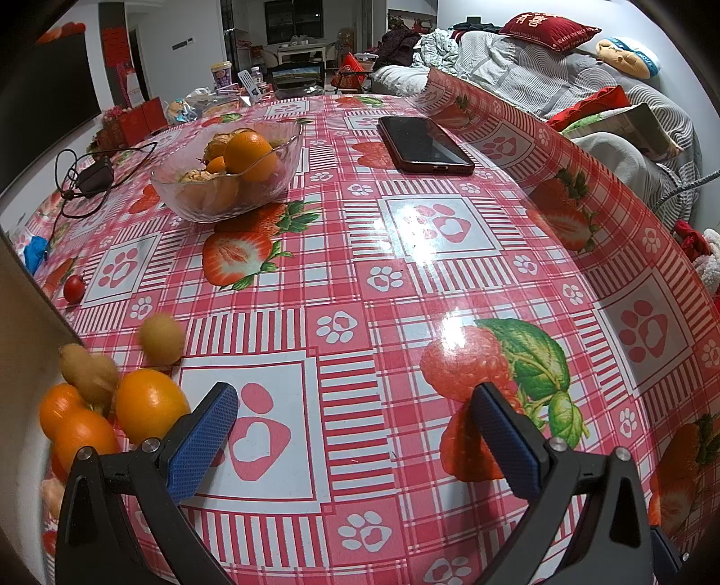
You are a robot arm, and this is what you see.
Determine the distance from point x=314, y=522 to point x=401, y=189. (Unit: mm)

222

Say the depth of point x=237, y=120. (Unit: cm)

36.0

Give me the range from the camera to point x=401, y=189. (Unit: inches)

8.1

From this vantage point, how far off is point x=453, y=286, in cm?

14.6

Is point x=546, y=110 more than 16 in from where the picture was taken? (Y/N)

Y

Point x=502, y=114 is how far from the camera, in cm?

23.3

